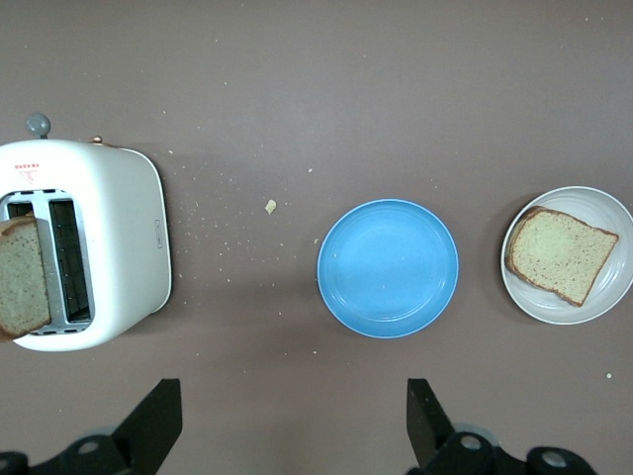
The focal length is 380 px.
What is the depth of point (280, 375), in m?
0.578
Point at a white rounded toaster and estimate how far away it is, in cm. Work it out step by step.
Position in the image: (93, 195)
Endpoints: (75, 142), (96, 345)
Size in the image = √((96 − 75)² + (345 − 142)²) = 204 px
True size ≈ 21.1 cm
Depth = focal length × true size ÷ size in the image = 380 × 21.1 ÷ 204 = 39.3 cm
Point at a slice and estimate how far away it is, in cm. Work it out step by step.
Position in the image: (557, 252)
Endpoints: (514, 229), (599, 272)
Size in the image = √((599 − 514)² + (272 − 229)²) = 95 px
True size ≈ 14.0 cm
Depth = focal length × true size ÷ size in the image = 380 × 14.0 ÷ 95 = 56.0 cm
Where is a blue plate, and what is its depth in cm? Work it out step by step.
Position in the image: (388, 269)
Endpoints: (338, 318), (437, 219)
Size in the image = √((437 − 338)² + (318 − 219)²) = 140 px
True size ≈ 19.7 cm
Depth = focal length × true size ÷ size in the image = 380 × 19.7 ÷ 140 = 53.5 cm
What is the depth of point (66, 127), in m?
0.527
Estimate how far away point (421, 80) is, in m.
0.526
